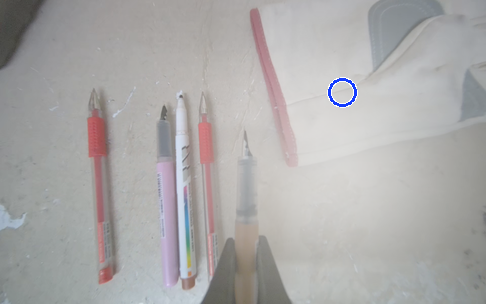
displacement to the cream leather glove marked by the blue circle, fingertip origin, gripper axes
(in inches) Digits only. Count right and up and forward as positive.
(3.1, 2.6, 2.9)

